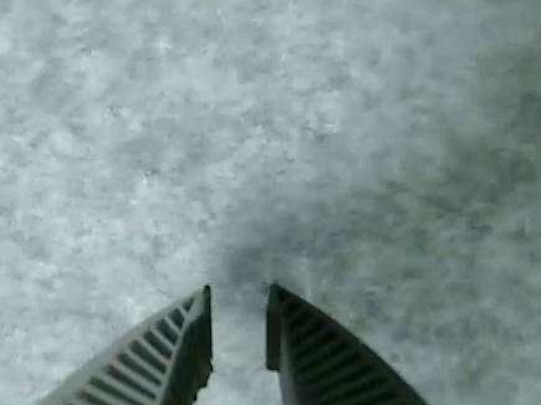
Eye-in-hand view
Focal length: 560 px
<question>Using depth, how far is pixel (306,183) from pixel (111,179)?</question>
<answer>~0.047 metres</answer>
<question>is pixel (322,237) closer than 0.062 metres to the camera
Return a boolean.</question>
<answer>false</answer>
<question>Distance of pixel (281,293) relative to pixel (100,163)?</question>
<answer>~0.053 metres</answer>
